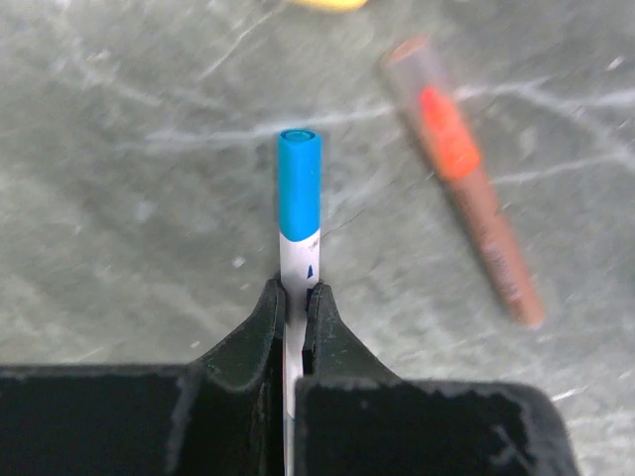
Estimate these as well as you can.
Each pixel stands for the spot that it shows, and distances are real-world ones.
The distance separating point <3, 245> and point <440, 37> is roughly 14.4 centimetres.
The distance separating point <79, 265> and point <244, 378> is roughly 9.8 centimetres.
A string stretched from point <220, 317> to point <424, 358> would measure 8.7 centimetres.
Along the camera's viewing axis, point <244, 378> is 7.1 centimetres out.
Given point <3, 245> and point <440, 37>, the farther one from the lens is point <3, 245>.
